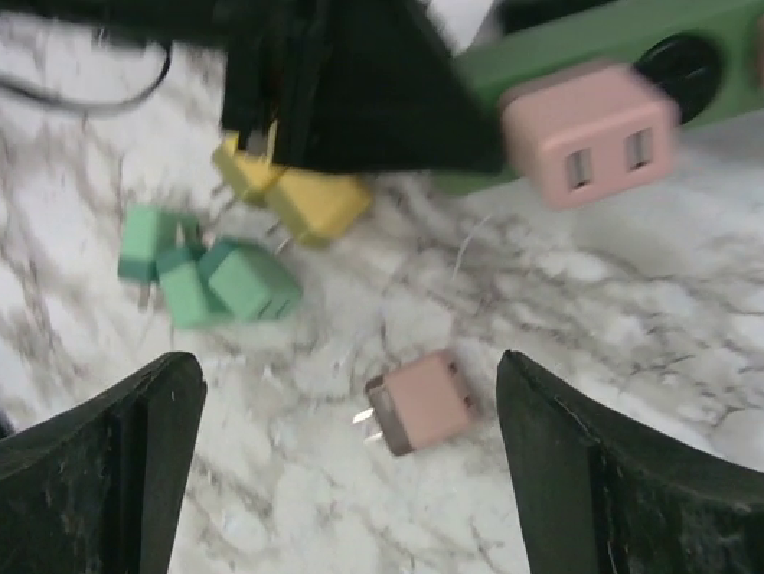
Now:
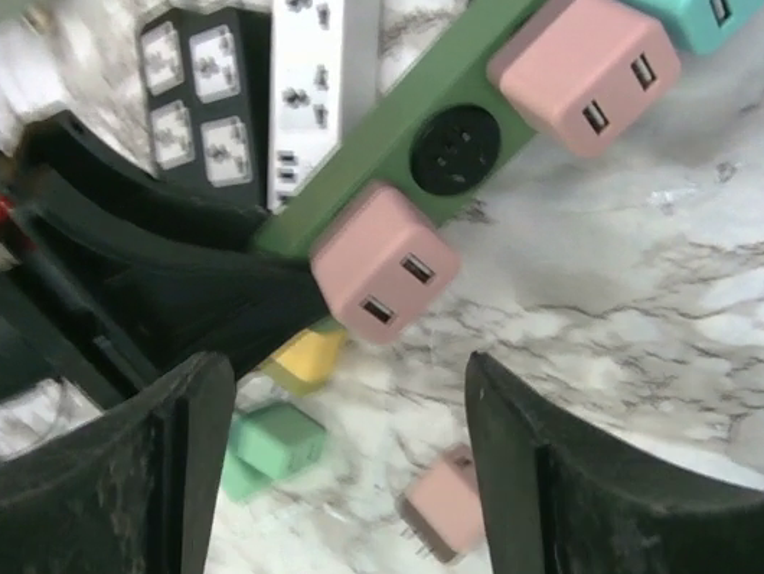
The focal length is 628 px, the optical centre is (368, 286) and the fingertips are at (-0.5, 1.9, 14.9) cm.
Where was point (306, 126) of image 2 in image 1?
out of view
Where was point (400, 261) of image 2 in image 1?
[634, 132]
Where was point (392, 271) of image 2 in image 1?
[619, 137]
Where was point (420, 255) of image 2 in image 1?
[652, 137]
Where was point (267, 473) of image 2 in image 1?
[232, 309]
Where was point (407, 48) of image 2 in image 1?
out of view
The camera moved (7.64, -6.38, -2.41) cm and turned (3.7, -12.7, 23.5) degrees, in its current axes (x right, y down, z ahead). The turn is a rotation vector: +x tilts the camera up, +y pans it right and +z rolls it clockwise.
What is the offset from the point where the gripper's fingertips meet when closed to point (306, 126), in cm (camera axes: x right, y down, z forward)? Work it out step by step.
Match in image 1: out of view, so can't triangulate
Estimated depth ≈ 33.2 cm
Right of the camera = (x - centre x) * depth / focal length = (306 - 368) * 33.2 / 628 = -3.3 cm
Down from the camera = (y - centre y) * depth / focal length = (126 - 286) * 33.2 / 628 = -8.5 cm
From the fingertips = (right, down, depth) - fingertips = (-3.3, -8.5, 33.2) - (-0.5, 1.9, 14.9) = (-2.8, -10.4, 18.3) cm
If I closed now, would that point be between the fingertips? no
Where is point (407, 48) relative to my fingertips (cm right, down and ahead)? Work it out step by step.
Match in image 1: out of view, so can't triangulate
Estimated depth ≈ 32.8 cm
Right of the camera = (x - centre x) * depth / focal length = (407 - 368) * 32.8 / 628 = 2.0 cm
Down from the camera = (y - centre y) * depth / focal length = (48 - 286) * 32.8 / 628 = -12.4 cm
From the fingertips = (right, down, depth) - fingertips = (2.0, -12.4, 32.8) - (-0.5, 1.9, 14.9) = (2.5, -14.3, 17.9) cm
If I closed now, would that point be between the fingertips? no
